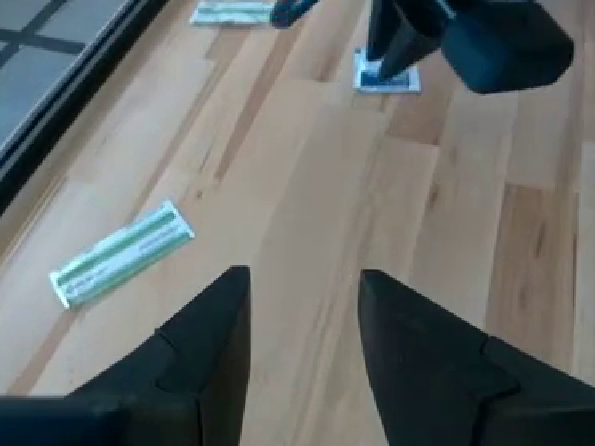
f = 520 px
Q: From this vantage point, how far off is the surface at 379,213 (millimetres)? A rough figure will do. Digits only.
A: 336
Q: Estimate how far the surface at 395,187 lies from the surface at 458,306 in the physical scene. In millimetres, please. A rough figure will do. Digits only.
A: 90
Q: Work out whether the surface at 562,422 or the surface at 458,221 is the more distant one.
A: surface at 458,221
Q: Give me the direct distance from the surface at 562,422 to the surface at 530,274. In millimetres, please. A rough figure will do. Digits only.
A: 278
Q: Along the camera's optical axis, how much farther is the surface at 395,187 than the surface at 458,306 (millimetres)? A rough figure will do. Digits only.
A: 50
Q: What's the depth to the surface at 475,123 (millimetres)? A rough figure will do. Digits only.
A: 375
